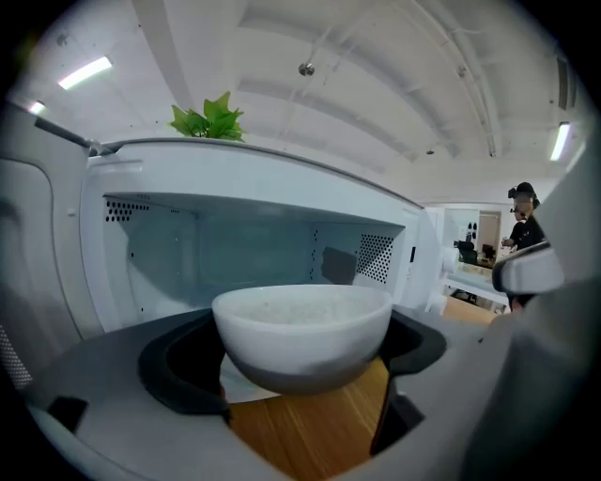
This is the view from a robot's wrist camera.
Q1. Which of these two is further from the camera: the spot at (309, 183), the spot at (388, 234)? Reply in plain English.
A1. It would be the spot at (388, 234).

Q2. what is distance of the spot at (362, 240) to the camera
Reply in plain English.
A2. Roughly 220 millimetres from the viewpoint.

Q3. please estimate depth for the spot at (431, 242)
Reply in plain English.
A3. About 152 millimetres from the camera.

